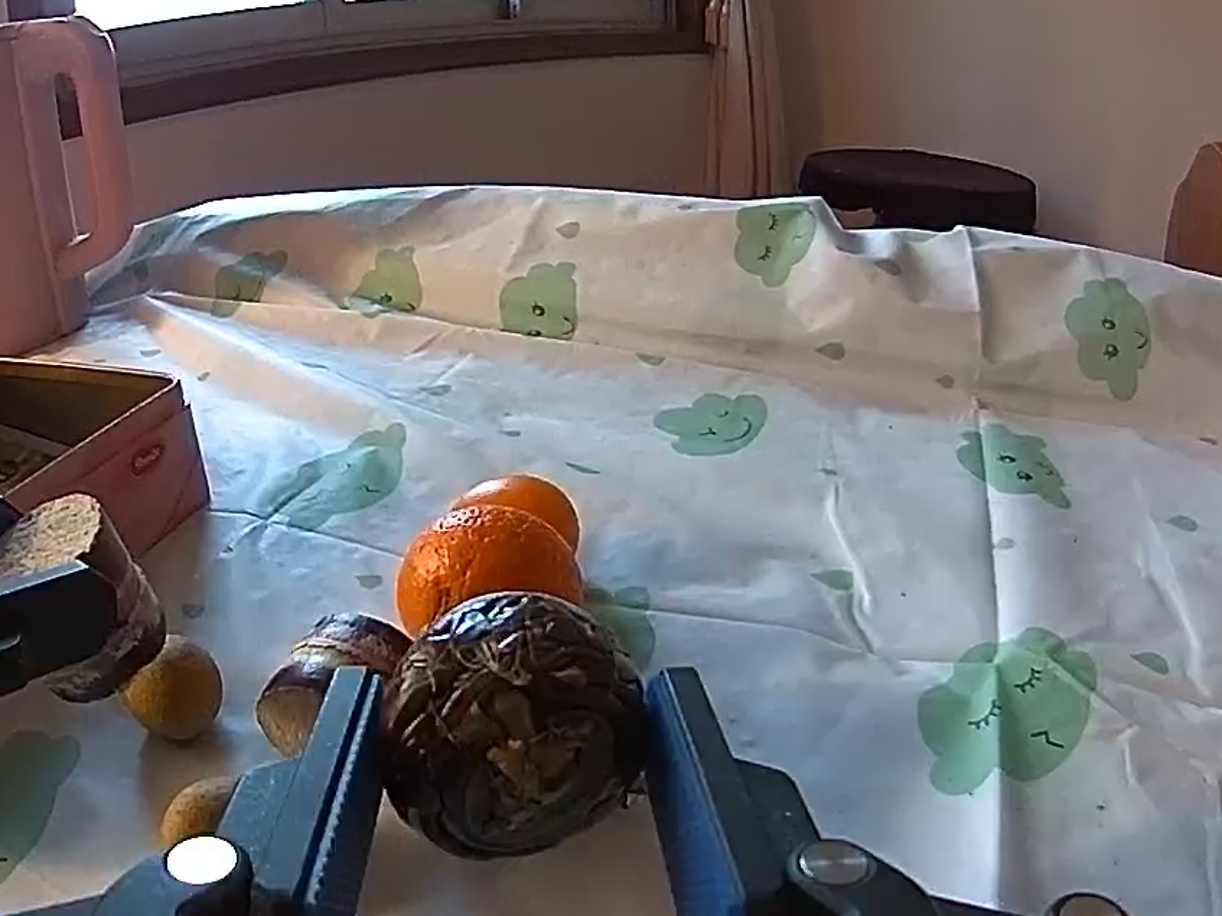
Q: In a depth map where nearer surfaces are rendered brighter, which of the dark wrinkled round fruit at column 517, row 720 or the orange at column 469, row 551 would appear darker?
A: the orange
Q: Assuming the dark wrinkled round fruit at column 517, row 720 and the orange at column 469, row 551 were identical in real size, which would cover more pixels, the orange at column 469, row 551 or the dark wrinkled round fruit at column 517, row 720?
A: the dark wrinkled round fruit
